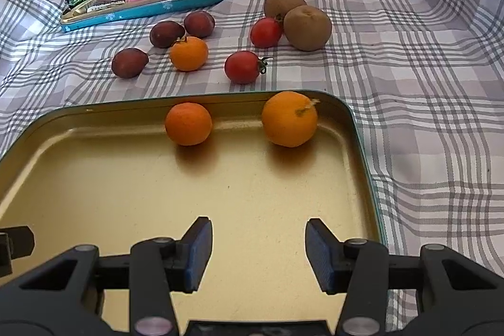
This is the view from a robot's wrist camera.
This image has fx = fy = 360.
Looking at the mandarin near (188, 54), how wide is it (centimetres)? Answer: Close to 4 cm.
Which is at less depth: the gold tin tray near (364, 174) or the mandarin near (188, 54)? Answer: It's the gold tin tray.
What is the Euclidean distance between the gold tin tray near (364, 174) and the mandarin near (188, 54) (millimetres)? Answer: 240 mm
